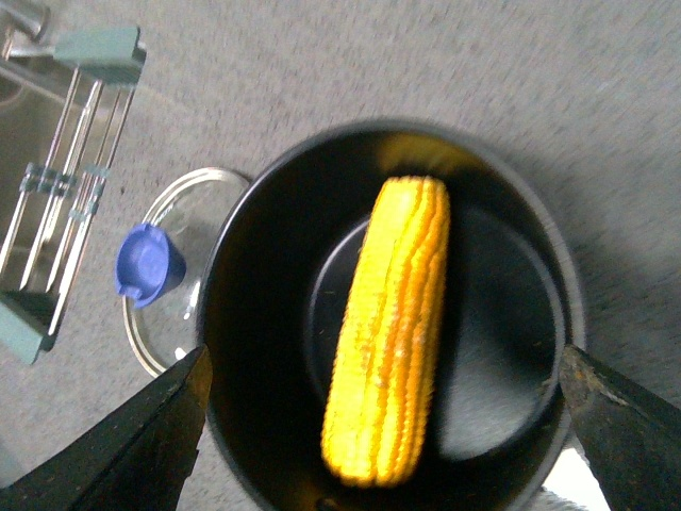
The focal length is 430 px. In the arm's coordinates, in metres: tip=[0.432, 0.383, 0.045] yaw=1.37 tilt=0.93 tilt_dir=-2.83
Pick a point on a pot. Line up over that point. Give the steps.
Pot: pixel (278, 277)
Spot straight below the gripper: (502, 362)
Offset right in the picture: about -0.108 m
Offset up in the picture: about 0.046 m
Picture right, in the arm's axes = (cos(yaw), sin(yaw)) = (cos(1.37), sin(1.37)) = (0.199, 0.980)
Picture up, in the arm's axes = (-sin(yaw), cos(yaw)) = (-0.980, 0.199)
Move = offset right * picture right + offset up * picture up = -0.108 * (0.199, 0.980) + 0.046 * (-0.980, 0.199) = (-0.067, -0.097) m
Target = tip + move = (0.432, 0.383) + (-0.067, -0.097) = (0.365, 0.286) m
Distance to move = sqrt((-0.067)^2 + (-0.097)^2) = 0.118 m
Already lined up (within 0.02 m)? 0.118 >= 0.02, so no
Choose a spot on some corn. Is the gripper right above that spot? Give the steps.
Corn: pixel (384, 366)
Spot straight below the gripper: (502, 362)
Offset right in the picture: about -0.045 m
Offset up in the picture: about -0.002 m
Picture right, in the arm's axes = (cos(yaw), sin(yaw)) = (cos(1.37), sin(1.37)) = (0.199, 0.980)
Picture up, in the arm's axes = (-sin(yaw), cos(yaw)) = (-0.980, 0.199)
Move = offset right * picture right + offset up * picture up = -0.045 * (0.199, 0.980) + (-0.002) * (-0.980, 0.199) = (-0.007, -0.044) m
Target = tip + move = (0.432, 0.383) + (-0.007, -0.044) = (0.425, 0.339) m
Distance to move = sqrt((-0.007)^2 + (-0.044)^2) = 0.045 m
Lined up (within 0.02 m)? 0.045 >= 0.02, so no
